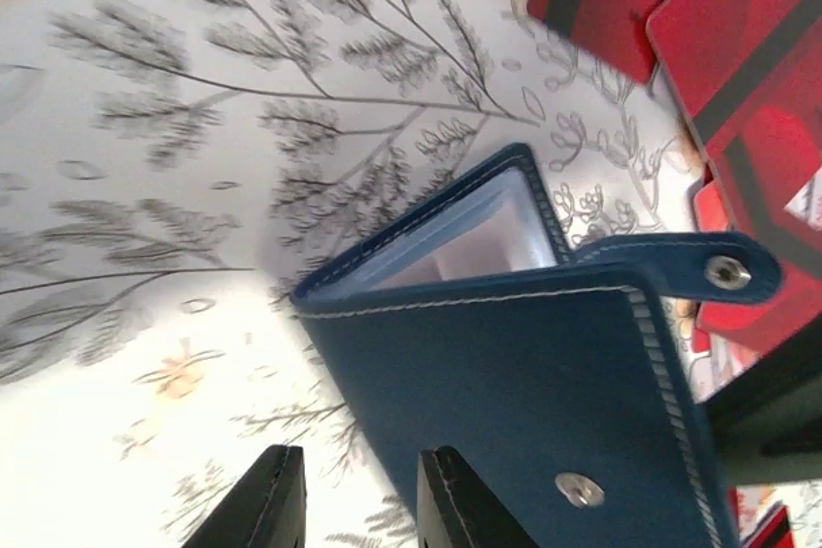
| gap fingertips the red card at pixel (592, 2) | 15 cm |
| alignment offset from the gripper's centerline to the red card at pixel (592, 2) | 7 cm right, 7 cm up |
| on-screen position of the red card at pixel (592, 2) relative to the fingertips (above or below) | above |
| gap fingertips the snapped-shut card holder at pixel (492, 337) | 3 cm |
